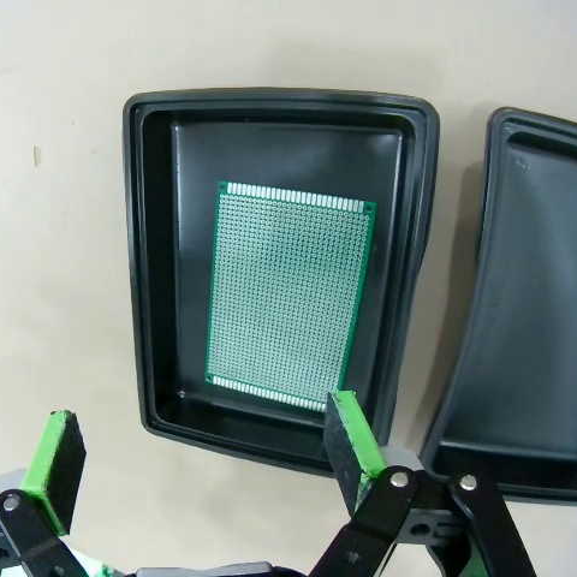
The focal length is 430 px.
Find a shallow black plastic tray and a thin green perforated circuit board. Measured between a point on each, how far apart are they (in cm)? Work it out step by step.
Shallow black plastic tray: pixel (366, 147), depth ≈ 18.3 cm
Thin green perforated circuit board: pixel (291, 249), depth ≈ 21.3 cm
Gap in the image plane ≈ 5.4 cm
Depth gap = 21.3 - 18.3 = 3.0 cm
Total distance = √(gap in the image plane² + depth gap²) = √(5.4² + 3.0²) = 6.2 cm
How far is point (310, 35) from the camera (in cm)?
17.6
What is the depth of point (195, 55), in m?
0.198
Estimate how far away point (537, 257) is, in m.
0.171
